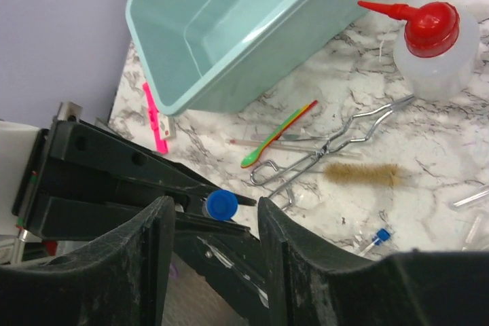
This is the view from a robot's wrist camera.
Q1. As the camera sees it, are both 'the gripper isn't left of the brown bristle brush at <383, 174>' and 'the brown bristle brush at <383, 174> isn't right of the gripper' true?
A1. no

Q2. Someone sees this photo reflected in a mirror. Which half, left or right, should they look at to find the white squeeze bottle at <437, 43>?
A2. left

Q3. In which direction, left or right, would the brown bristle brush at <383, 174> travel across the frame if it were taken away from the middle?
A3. right

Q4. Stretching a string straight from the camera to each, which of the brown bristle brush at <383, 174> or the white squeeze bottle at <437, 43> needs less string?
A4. the white squeeze bottle

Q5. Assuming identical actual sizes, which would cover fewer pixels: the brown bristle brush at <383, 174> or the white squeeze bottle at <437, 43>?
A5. the brown bristle brush

